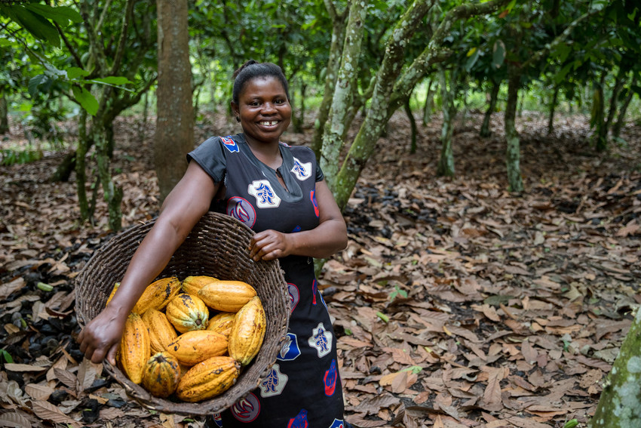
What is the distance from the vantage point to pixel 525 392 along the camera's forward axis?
2557 mm

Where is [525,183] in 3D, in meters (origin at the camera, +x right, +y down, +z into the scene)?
(2.98, -0.45, 6.68)

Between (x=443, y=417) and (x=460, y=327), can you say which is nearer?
(x=443, y=417)

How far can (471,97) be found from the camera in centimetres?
1786

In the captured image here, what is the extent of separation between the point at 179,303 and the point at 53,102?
1059 centimetres

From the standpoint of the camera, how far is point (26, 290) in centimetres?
308

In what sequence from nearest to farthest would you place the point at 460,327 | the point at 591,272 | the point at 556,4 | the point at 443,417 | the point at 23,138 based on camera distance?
the point at 443,417 → the point at 460,327 → the point at 591,272 → the point at 556,4 → the point at 23,138

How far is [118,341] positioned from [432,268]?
3159 millimetres

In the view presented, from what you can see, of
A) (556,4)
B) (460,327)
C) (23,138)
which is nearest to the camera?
(460,327)

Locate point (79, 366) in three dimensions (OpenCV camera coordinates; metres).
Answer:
(-1.33, 0.84, 2.56)

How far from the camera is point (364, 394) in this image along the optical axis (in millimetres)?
2594

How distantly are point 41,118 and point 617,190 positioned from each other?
28.7ft

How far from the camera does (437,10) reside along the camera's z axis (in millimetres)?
5285

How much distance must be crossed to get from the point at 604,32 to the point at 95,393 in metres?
4.98

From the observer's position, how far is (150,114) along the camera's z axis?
16.2 metres

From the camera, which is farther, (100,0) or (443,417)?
(100,0)

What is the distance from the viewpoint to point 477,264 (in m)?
4.04

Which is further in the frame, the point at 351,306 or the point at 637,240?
the point at 637,240

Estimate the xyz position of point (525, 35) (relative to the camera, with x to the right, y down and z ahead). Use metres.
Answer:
(2.68, -2.33, 6.02)

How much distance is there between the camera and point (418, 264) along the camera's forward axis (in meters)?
4.02

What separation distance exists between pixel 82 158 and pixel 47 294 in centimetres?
181

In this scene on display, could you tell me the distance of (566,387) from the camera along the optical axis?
2543 millimetres

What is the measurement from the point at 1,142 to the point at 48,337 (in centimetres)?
1017
